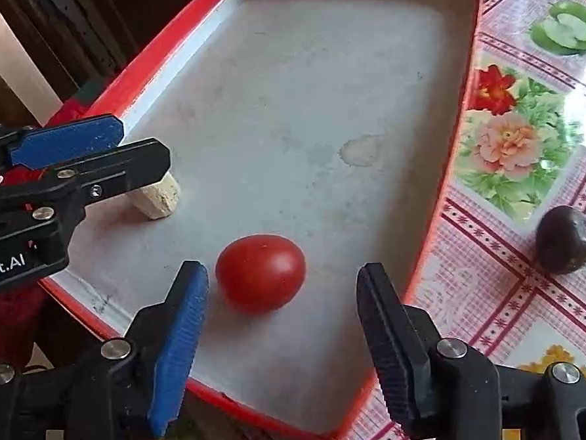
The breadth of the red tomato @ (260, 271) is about 3.3 cm.
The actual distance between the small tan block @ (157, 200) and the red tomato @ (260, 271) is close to 7.7 cm.
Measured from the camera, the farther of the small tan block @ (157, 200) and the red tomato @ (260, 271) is the small tan block.
